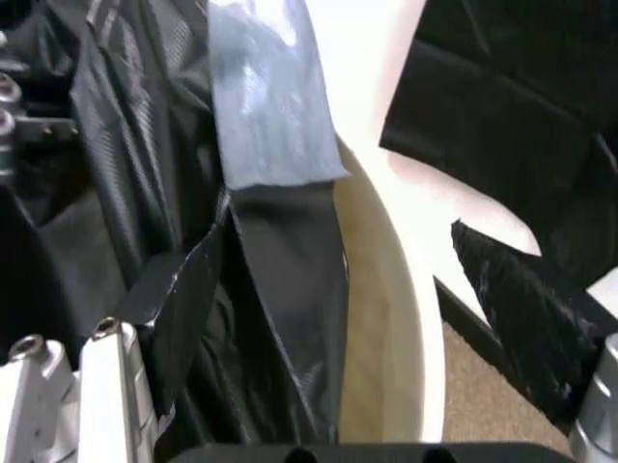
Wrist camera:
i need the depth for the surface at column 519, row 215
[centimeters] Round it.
approx. 42 cm
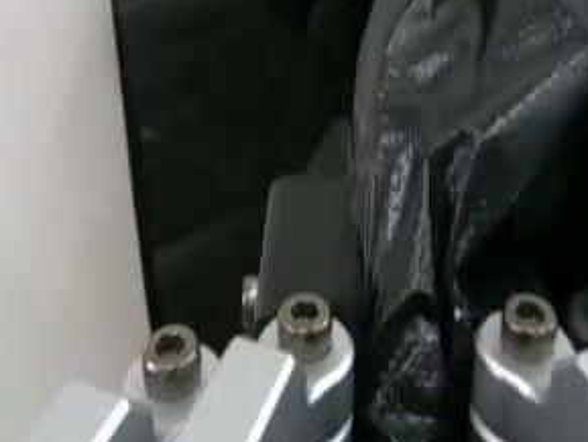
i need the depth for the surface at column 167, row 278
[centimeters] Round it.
approx. 44 cm
